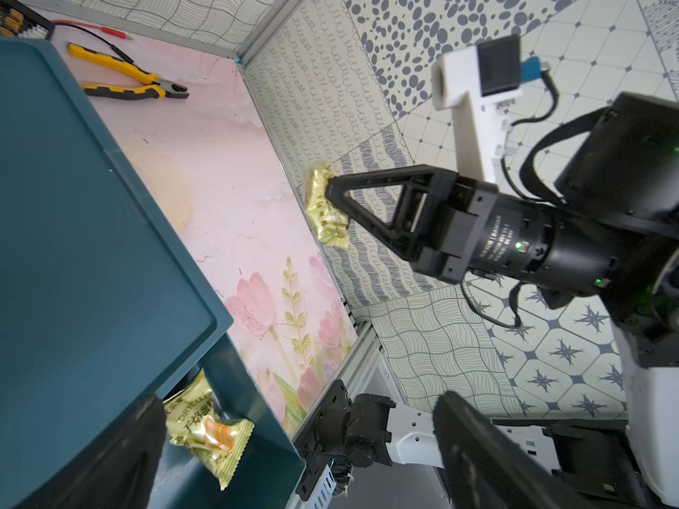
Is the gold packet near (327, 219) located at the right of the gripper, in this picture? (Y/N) Y
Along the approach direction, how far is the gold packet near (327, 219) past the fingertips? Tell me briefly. About 15.4 cm along the axis.
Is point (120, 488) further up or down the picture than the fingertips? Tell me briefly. Point (120, 488) is further down in the picture.
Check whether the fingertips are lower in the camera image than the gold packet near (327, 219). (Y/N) Y.
